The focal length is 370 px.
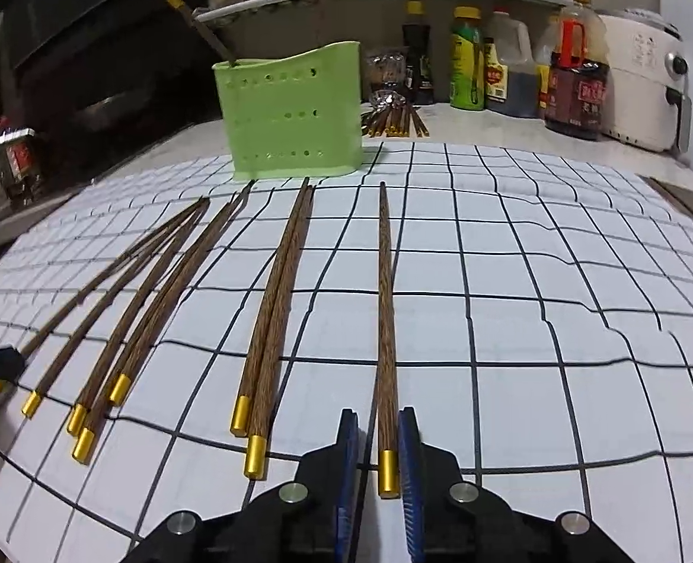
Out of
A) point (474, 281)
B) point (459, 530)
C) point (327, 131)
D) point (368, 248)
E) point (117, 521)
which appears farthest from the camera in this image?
point (327, 131)

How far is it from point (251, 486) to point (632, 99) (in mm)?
810

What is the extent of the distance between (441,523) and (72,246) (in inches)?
16.74

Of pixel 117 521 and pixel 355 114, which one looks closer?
pixel 117 521

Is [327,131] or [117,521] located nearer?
[117,521]

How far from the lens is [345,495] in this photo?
0.07 meters

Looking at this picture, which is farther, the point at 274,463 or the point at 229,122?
the point at 229,122

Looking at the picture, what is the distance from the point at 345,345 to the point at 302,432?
4.7cm

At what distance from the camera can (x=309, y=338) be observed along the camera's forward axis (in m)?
0.17

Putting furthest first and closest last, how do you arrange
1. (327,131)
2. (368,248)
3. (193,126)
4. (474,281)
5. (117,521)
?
(193,126) → (327,131) → (368,248) → (474,281) → (117,521)

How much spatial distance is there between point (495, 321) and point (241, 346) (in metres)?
0.12

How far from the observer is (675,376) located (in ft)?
0.39

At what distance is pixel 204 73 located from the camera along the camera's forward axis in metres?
0.81

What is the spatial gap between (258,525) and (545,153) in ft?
1.70

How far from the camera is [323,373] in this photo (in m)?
0.15

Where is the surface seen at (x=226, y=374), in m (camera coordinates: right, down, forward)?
(-0.055, 0.041, 0.157)

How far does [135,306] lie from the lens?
0.678ft

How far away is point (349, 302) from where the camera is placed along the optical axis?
0.19m

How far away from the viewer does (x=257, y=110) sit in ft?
1.10

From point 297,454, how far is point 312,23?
2.965ft

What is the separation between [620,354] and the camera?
134 millimetres

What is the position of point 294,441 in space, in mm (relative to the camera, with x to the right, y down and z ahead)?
(-20, 59, 126)

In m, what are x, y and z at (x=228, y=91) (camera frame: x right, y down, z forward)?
(-0.123, -0.198, 0.327)
